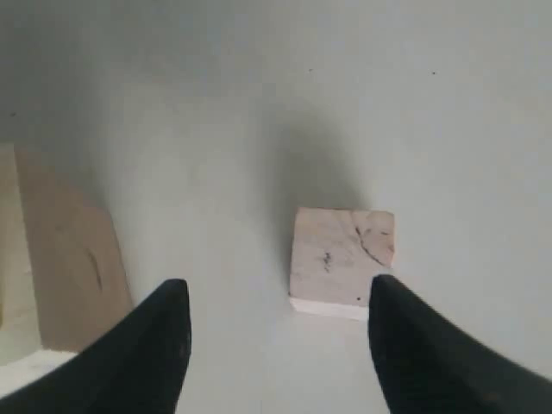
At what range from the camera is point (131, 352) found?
80 millimetres

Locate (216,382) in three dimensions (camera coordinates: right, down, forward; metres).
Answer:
(-0.026, 0.087, 0.194)

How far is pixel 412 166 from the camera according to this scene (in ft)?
0.753

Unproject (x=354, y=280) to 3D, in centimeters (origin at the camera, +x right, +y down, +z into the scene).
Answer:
(3.1, 3.5, 16.8)

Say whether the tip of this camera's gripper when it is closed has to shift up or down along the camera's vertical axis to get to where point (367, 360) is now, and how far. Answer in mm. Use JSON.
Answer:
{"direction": "down", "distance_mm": 42}

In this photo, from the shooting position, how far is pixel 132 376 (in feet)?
0.252

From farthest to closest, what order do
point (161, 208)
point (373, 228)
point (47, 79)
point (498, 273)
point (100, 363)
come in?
1. point (47, 79)
2. point (161, 208)
3. point (498, 273)
4. point (373, 228)
5. point (100, 363)

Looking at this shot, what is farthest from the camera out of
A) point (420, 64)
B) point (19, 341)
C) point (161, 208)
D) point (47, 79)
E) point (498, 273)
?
point (47, 79)

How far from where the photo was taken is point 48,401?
6.4 cm

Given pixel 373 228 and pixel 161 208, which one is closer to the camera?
pixel 373 228

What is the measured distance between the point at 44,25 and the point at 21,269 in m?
0.227

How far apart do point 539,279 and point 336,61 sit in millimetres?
160

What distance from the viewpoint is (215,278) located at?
0.703 ft

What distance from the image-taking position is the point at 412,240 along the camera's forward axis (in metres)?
0.213

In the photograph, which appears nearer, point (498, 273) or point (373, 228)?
point (373, 228)

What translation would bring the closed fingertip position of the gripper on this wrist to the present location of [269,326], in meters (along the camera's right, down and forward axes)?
(-0.004, 0.030, 0.082)

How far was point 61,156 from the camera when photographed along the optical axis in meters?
0.254

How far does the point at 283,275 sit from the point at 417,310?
0.120 meters

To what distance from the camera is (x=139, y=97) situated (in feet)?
0.871

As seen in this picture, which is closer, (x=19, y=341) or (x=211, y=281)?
(x=19, y=341)

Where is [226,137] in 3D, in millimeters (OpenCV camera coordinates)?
(-28, -31, 247)

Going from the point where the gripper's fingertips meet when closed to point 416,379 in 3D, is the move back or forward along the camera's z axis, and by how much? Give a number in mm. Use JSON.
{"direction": "back", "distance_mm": 33}

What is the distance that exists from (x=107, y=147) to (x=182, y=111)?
49 millimetres

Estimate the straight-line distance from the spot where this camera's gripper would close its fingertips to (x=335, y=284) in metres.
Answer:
0.053

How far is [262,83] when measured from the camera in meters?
0.260

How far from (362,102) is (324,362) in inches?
5.65

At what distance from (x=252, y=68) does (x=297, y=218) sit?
12.5 cm
